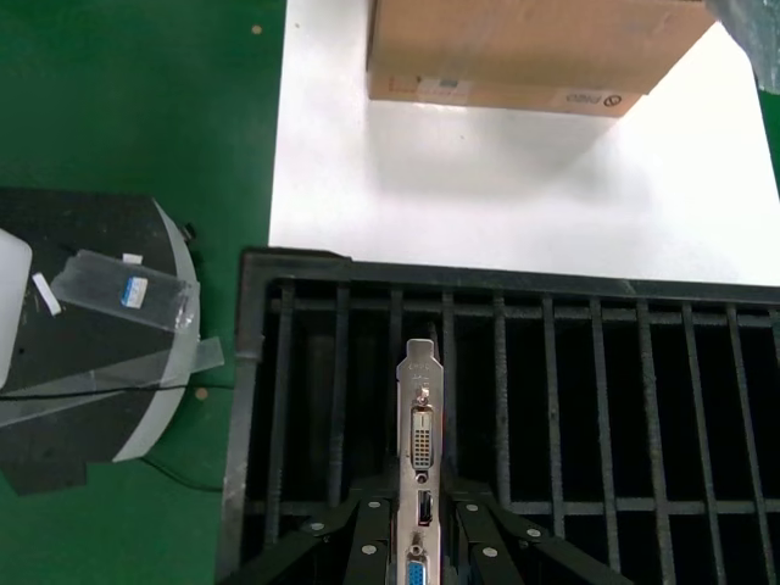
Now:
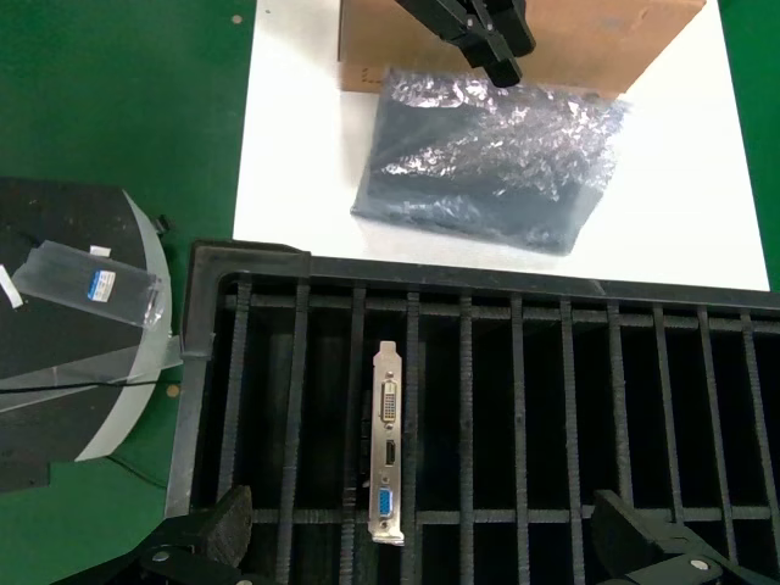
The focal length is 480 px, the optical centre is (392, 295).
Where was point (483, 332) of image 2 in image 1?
[515, 330]
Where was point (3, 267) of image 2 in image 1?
[41, 275]
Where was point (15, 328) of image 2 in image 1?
[54, 334]
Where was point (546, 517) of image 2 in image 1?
[581, 509]
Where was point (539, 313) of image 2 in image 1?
[570, 312]
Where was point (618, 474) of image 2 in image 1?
[651, 468]
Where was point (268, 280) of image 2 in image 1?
[310, 285]
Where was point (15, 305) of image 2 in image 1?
[53, 312]
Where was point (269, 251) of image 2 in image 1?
[313, 257]
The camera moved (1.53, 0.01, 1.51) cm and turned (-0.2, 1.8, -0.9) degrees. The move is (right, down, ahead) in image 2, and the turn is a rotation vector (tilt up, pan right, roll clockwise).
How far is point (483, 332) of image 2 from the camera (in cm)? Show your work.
Match in image 1: (515, 330)
Lens distortion: small
Without the rotation = (515, 330) rotated by (0.2, -1.8, 0.9) degrees = (498, 330)
Parallax in x = 498 − 483 = 15 px
Pixels from centre = 498 − 392 = 106 px
Depth = (focal length × move right − pixels from centre × move ahead) / parallax = (480 × 1.53 − 106 × 1.51) / 15 = (734.4 − 160.06) / 15 = 574.34 / 15 = 38.3 cm
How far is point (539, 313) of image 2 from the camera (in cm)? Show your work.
Match in image 1: (570, 312)
Lens distortion: small
Without the rotation = (570, 312) rotated by (0.2, -1.8, 0.9) degrees = (553, 313)
Parallax in x = 553 − 539 = 14 px
Pixels from centre = 553 − 392 = 161 px
Depth = (focal length × move right − pixels from centre × move ahead) / parallax = (480 × 1.53 − 161 × 1.51) / 14 = (734.4 − 243.11) / 14 = 491.29 / 14 = 35.1 cm
